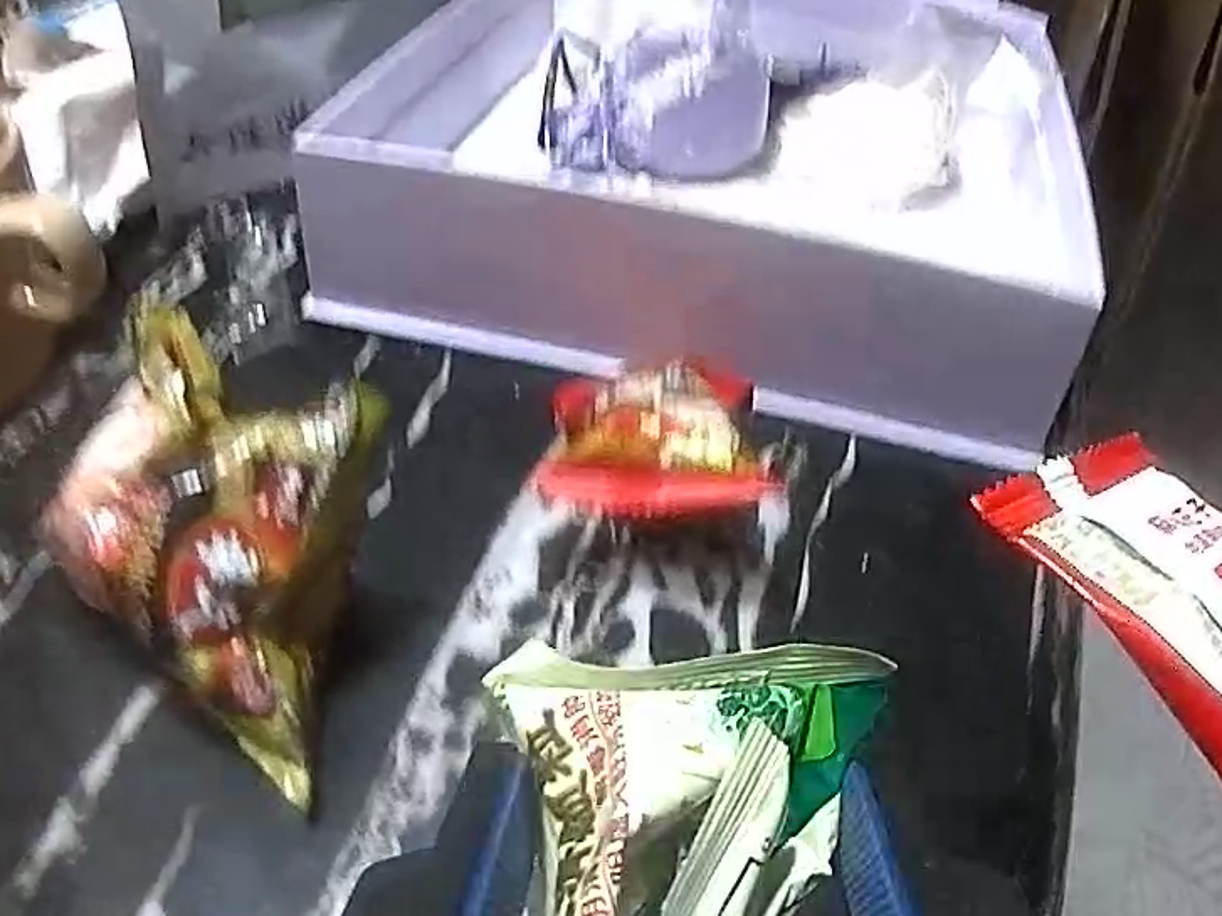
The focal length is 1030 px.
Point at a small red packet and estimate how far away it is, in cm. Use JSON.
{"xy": [647, 442], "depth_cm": 22.1}
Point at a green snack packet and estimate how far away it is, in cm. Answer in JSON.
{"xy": [684, 784], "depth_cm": 10.3}
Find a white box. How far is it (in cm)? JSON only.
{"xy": [937, 330], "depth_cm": 25.2}
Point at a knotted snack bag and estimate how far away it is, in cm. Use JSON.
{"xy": [209, 526], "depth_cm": 18.1}
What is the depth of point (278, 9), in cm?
30.8
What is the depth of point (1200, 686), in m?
0.132
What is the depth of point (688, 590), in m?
0.239
